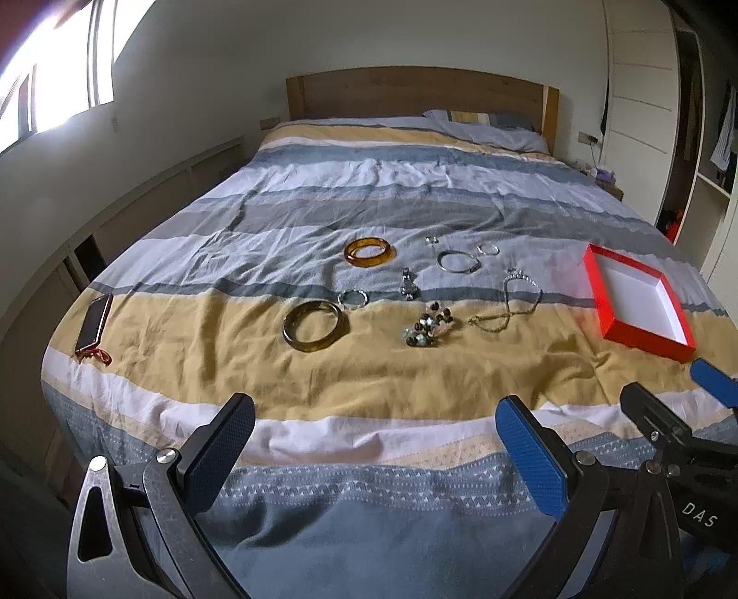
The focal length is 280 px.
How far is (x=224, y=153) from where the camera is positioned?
62.74 inches

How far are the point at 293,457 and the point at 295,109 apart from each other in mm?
2087

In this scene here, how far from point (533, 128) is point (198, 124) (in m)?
2.19

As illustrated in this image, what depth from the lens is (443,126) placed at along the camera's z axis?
1327mm

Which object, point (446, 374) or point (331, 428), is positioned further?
point (446, 374)

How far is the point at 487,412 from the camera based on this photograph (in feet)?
0.80

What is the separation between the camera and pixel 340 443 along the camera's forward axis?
22.6 cm

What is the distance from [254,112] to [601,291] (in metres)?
2.31

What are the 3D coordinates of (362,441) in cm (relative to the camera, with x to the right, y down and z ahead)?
(-1.0, 10.9, 22.6)

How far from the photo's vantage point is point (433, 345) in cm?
31.1

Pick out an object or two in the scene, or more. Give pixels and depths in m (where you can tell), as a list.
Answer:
- tiny silver ring [431,240]
- red-trimmed case [95,323]
- darker olive-brown bangle [314,326]
- long fine chain necklace [510,304]
- translucent amber-orange bangle [370,252]
- small silver wristwatch [407,284]: 0.394 m

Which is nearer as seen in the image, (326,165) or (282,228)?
(282,228)

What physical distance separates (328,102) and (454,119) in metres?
0.83

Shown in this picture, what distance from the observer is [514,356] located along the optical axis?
0.914ft

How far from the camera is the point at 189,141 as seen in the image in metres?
1.22

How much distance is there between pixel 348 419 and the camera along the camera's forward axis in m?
0.24

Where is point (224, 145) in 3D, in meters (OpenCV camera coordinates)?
(-1.073, -1.200, 1.558)

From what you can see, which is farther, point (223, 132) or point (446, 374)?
point (223, 132)
